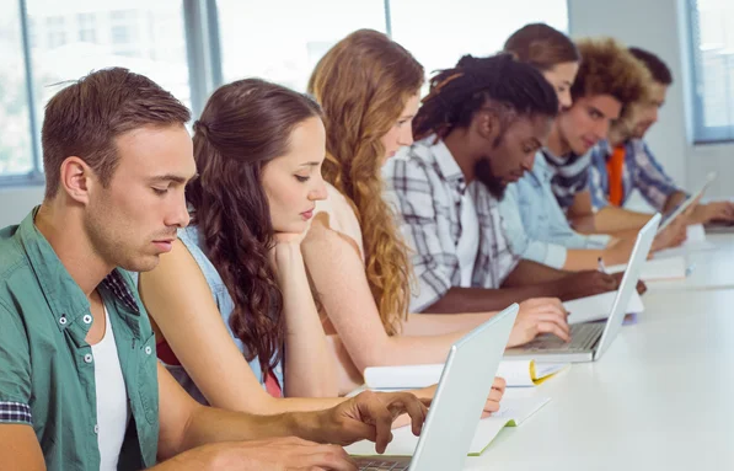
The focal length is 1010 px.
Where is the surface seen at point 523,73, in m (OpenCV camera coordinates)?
(0.42, -0.44, 2.71)

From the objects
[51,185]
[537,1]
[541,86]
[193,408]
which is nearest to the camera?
[51,185]

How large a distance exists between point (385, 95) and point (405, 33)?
453 cm

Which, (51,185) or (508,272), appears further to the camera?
(508,272)

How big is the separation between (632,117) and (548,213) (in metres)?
1.05

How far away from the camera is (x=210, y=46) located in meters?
6.74

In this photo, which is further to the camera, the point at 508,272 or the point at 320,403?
the point at 508,272

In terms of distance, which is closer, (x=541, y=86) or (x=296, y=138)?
(x=296, y=138)

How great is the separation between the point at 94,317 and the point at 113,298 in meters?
0.04

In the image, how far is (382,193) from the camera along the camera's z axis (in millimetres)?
2252

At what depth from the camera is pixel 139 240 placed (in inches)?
46.5

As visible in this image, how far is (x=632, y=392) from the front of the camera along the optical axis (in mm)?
1584

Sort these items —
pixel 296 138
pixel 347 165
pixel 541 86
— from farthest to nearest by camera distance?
pixel 541 86, pixel 347 165, pixel 296 138

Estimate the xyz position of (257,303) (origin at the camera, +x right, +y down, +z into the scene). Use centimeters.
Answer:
(-18, 11, 167)

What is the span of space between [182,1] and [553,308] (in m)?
5.22

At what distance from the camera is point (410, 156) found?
256cm

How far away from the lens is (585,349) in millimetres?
1870

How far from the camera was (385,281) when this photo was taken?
209 centimetres

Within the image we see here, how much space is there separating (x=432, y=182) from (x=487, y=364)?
1.47 metres

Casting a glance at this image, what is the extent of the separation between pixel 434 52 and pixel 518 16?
1.92 feet

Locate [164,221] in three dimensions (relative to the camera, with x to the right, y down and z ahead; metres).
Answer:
(-0.24, -0.02, 1.19)

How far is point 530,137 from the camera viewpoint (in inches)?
104

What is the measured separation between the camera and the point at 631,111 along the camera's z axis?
4.33 meters
